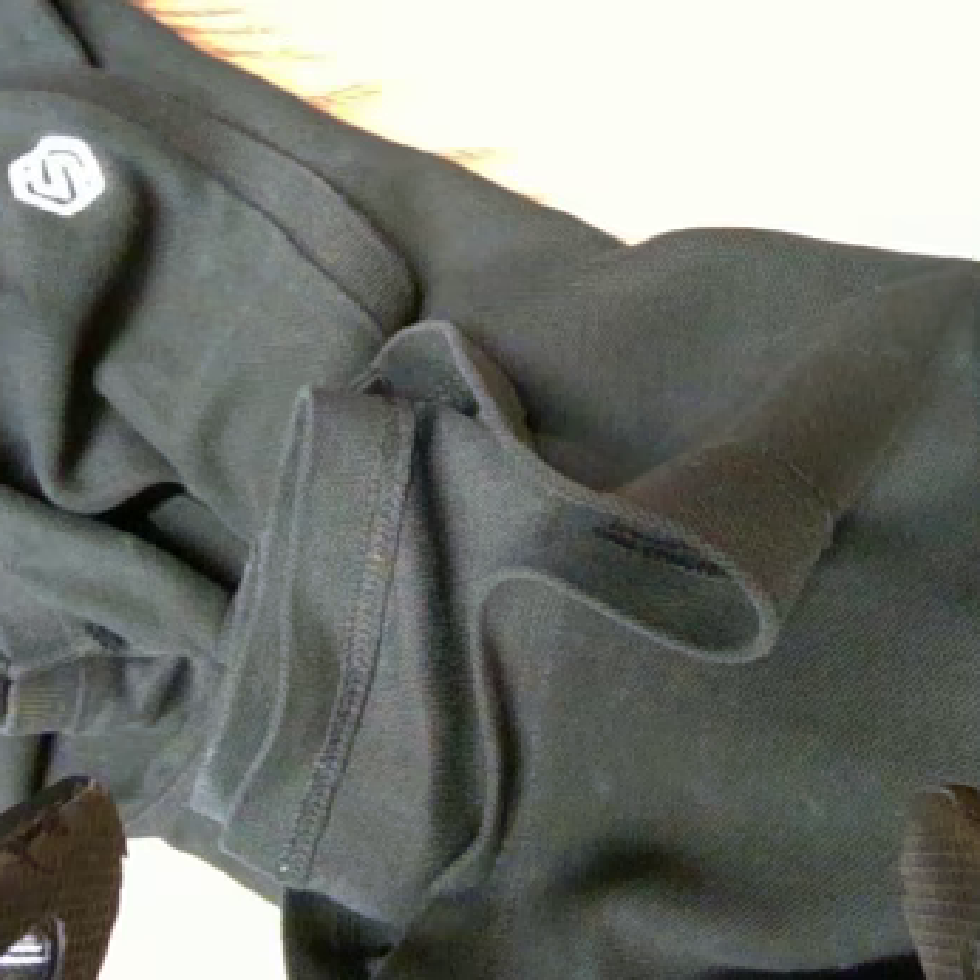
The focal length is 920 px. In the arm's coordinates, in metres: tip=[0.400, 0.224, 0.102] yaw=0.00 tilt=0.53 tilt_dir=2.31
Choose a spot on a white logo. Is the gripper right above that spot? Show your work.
White logo: at (55, 174)
Where the gripper would land: (673, 665)
Gap right in the image ≈ -0.132 m
Gap up in the image ≈ 0.098 m
Image right, in the arm's axes = (cos(yaw), sin(yaw)) = (cos(0.00), sin(0.00)) = (1.000, 0.000)
Image up, in the arm's axes = (-sin(yaw), cos(yaw)) = (0.000, 1.000)
Move = gap right × image right + gap up × image up = -0.132 × (1.000, 0.000) + 0.098 × (0.000, 1.000) = (-0.132, 0.098) m
Goal = tip + move = (0.400, 0.224) + (-0.132, 0.098) = (0.268, 0.322) m
Distance to move = √((-0.132)² + 0.098²) = 0.164 m
Lined up (within 0.02 m)? 0.164 ≥ 0.02, so no
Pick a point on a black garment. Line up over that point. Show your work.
Black garment: at (514, 550)
Where the gripper would land: (673, 665)
Gap right in the image ≈ -0.029 m
Gap up in the image ≈ 0.021 m
Image right, in the arm's axes = (cos(yaw), sin(yaw)) = (cos(0.00), sin(0.00)) = (1.000, 0.000)
Image up, in the arm's axes = (-sin(yaw), cos(yaw)) = (0.000, 1.000)
Move = gap right × image right + gap up × image up = -0.029 × (1.000, 0.000) + 0.021 × (0.000, 1.000) = (-0.029, 0.021) m
Goal = tip + move = (0.400, 0.224) + (-0.029, 0.021) = (0.371, 0.245) m
Distance to move = √((-0.029)² + 0.021²) = 0.036 m
Lined up before the move (within 0.02 m)? 0.036 ≥ 0.02, so no
